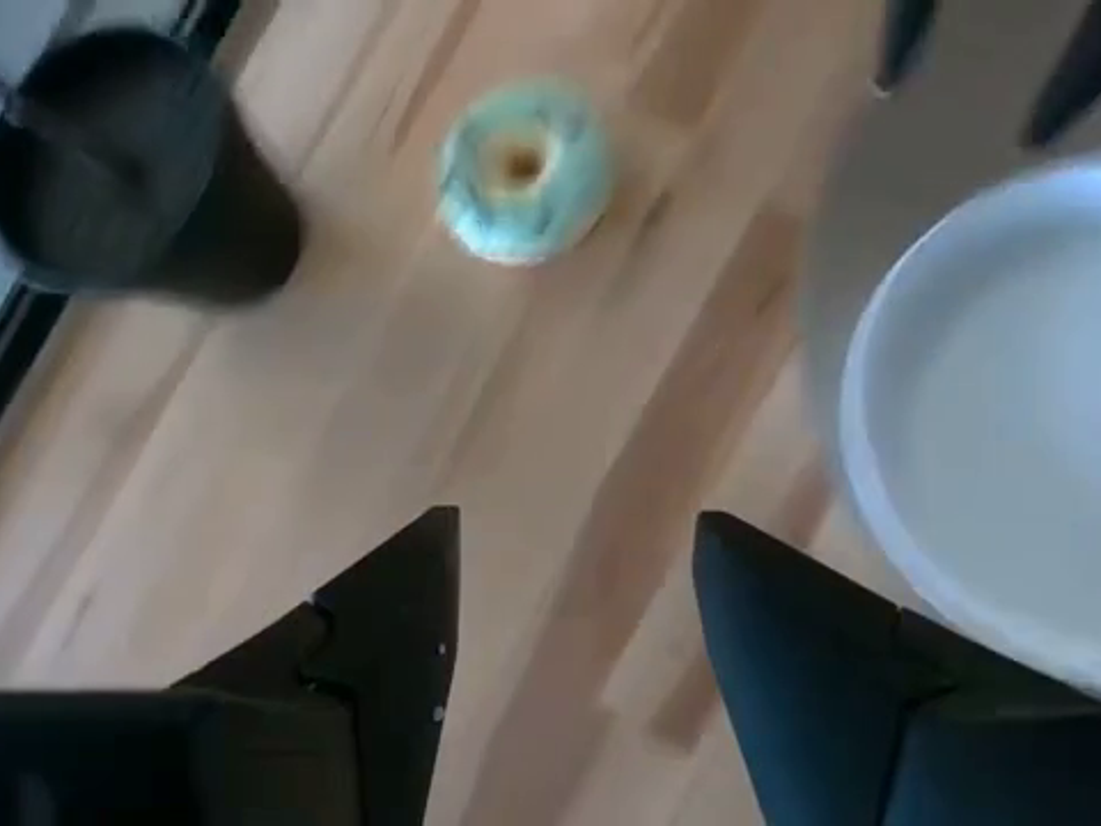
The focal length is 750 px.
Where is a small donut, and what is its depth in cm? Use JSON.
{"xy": [526, 170], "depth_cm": 34.0}
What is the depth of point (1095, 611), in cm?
27.0
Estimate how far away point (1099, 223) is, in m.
0.293
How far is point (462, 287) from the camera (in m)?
0.363
